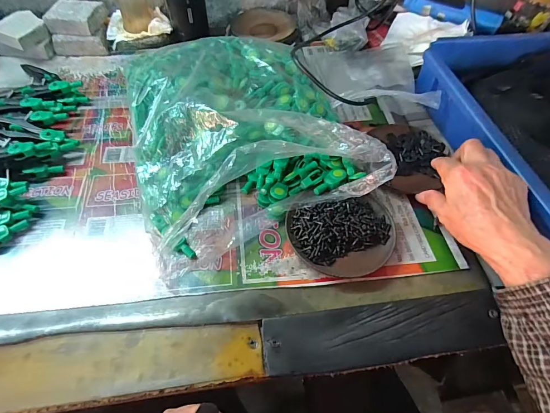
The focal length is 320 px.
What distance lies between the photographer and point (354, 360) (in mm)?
277

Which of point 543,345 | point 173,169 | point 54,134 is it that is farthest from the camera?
point 54,134

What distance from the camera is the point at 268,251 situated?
0.341m

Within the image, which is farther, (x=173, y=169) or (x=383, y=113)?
(x=383, y=113)

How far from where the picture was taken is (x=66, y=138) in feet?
1.370

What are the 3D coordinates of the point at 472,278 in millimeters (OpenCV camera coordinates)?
(201, 74, 329)

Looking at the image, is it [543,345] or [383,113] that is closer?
[543,345]

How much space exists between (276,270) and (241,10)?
0.548m

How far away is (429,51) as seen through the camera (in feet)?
1.473

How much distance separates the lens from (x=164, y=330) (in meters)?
0.288

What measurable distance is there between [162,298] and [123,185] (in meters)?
0.162

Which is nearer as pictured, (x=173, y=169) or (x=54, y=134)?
(x=173, y=169)

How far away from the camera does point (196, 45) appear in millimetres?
427

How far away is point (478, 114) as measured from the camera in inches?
14.73

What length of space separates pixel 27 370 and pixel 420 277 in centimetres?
37.8

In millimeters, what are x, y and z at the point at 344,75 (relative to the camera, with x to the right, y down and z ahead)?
(109, -205, 501)

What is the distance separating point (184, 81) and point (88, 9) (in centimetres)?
32.7

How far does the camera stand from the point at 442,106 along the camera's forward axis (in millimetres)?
444

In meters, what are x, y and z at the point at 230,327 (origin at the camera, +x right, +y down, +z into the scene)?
(-0.042, 0.113, 0.291)

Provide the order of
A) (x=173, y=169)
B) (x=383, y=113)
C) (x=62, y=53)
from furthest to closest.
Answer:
(x=62, y=53) > (x=383, y=113) > (x=173, y=169)

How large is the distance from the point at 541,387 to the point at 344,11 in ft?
1.887

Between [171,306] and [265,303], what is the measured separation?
0.297ft

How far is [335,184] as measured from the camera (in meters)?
0.365
